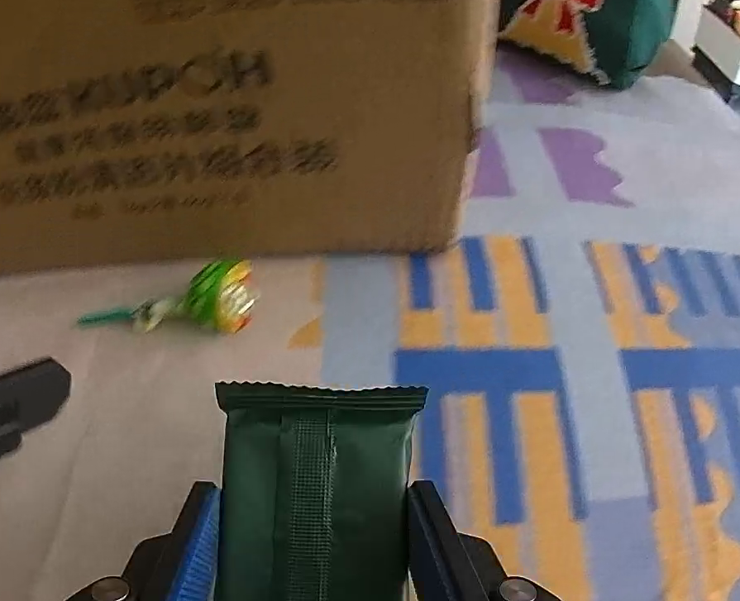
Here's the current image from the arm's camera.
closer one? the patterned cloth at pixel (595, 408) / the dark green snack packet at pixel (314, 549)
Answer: the dark green snack packet
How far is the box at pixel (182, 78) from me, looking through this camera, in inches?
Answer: 5.2in
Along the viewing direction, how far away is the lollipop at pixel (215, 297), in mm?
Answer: 167mm
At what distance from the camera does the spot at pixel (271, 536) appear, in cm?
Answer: 10.2cm
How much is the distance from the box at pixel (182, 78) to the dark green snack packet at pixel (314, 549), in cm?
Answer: 13.1cm
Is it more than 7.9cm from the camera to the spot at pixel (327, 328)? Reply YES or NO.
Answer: YES
